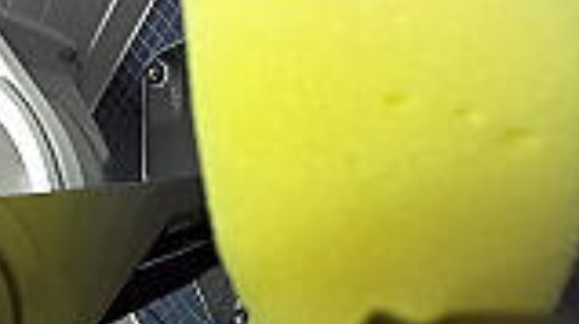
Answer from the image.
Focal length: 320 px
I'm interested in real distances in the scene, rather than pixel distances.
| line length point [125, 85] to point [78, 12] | 270 millimeters |
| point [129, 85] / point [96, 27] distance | 205 millimeters |
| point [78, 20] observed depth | 840 millimeters |
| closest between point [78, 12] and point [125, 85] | point [78, 12] |
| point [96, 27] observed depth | 896 millimeters |
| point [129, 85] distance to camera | 1053 millimeters |
